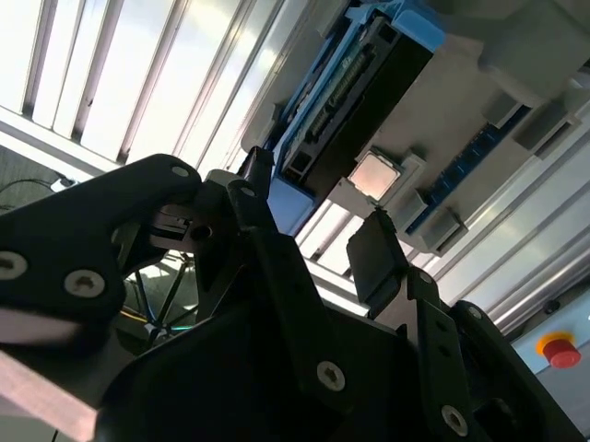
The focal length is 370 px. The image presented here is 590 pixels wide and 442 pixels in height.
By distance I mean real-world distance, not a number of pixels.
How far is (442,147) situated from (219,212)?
0.242 m

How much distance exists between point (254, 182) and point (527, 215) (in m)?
0.310

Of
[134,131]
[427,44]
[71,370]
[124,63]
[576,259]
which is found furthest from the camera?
[576,259]

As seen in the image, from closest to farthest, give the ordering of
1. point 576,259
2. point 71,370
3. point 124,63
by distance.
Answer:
point 71,370, point 124,63, point 576,259

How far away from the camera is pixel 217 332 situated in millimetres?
71

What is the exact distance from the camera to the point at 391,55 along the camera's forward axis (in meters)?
0.126

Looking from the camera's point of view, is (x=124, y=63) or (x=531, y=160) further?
(x=531, y=160)

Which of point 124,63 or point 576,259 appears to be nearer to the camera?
point 124,63

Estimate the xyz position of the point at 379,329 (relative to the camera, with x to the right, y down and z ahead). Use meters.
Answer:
(0.022, 0.028, 0.094)

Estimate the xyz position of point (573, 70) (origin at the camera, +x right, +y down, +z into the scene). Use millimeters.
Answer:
(104, -56, 135)

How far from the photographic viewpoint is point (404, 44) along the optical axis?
0.405 feet

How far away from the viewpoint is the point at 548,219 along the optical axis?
1.105ft

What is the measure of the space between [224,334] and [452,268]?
1.139 ft

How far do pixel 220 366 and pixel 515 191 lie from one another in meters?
0.336

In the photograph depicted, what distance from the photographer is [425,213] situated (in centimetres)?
30.1

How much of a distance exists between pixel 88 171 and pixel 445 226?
1.044 ft

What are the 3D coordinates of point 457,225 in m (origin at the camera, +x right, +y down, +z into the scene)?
(0.139, 0.005, 0.307)

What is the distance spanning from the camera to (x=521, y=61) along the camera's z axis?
0.134 m

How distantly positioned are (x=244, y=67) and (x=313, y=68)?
5.9 cm

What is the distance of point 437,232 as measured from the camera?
32.1 cm

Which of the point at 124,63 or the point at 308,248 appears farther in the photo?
the point at 308,248

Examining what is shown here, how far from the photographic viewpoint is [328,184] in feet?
0.497

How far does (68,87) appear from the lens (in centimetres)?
28.7
